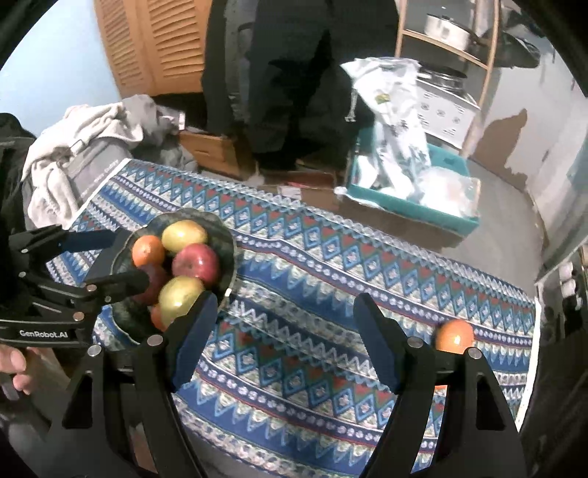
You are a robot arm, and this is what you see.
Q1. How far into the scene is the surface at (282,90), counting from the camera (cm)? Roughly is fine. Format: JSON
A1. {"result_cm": 45}

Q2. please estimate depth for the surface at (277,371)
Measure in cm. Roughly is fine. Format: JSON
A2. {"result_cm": 26}

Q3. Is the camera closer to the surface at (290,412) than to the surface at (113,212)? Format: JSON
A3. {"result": true}

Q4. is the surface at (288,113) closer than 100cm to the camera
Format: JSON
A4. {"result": true}

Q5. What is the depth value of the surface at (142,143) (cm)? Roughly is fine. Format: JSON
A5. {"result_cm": 69}

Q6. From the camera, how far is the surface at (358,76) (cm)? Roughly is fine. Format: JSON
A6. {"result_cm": 36}

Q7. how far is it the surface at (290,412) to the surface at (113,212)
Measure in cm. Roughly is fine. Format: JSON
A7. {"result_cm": 56}

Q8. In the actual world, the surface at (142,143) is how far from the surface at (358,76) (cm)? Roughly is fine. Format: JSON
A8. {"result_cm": 77}

